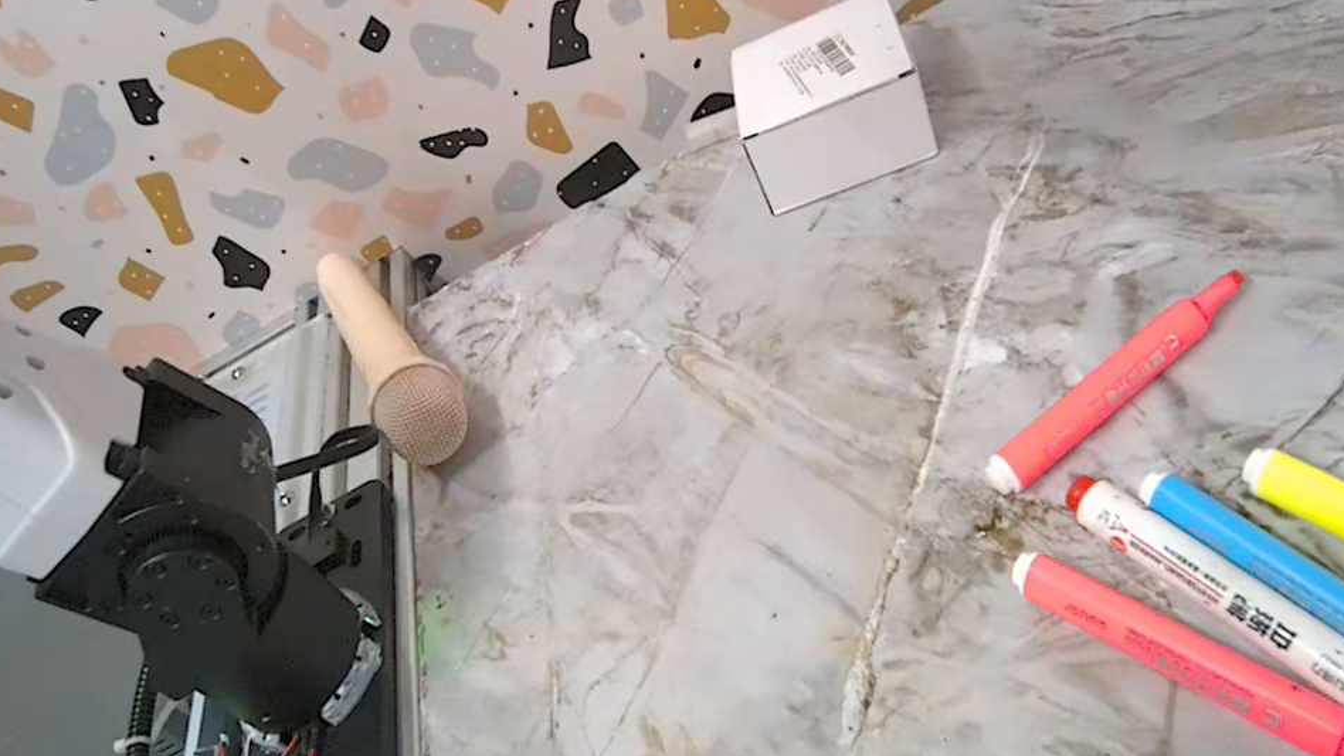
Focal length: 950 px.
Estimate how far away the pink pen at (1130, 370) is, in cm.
35.7
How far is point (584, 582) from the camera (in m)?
0.412
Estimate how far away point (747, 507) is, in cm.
40.1
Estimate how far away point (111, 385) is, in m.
0.346
